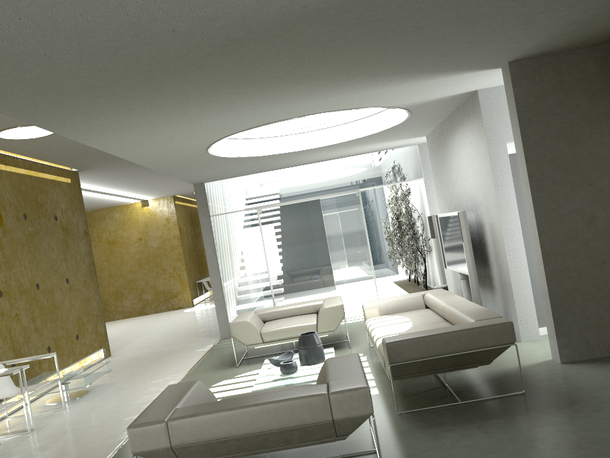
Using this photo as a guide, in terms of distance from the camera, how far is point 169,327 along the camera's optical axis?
1357 centimetres

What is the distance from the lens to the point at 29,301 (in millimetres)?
8226

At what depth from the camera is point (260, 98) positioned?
5.10 meters

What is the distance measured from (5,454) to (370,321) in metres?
3.90

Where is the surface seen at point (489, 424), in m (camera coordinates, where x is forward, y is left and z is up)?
(4.22, -1.28, -1.35)

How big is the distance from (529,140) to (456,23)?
5.93ft

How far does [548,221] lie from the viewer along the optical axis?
5.39m

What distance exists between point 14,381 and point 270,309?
11.0 ft

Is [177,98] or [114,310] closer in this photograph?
[177,98]

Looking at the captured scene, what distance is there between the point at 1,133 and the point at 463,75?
5.38 metres

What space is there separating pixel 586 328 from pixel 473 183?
2.40 metres

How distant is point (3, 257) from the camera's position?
7.78 m

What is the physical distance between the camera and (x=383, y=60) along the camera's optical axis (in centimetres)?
461

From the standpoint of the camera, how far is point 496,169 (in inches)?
254

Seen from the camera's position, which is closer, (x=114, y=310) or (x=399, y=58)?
(x=399, y=58)

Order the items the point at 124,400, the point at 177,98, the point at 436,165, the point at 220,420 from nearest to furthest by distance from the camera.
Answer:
1. the point at 220,420
2. the point at 177,98
3. the point at 124,400
4. the point at 436,165

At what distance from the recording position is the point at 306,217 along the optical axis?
411 inches

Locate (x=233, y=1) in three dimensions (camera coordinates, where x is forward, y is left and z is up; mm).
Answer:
(2999, 348, 1110)

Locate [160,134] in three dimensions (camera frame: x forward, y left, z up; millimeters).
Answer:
(5845, 1386, 901)

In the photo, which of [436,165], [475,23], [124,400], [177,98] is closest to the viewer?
[475,23]

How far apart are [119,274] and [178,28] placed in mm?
15476

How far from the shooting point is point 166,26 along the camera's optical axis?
3160mm

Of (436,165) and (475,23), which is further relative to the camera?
(436,165)
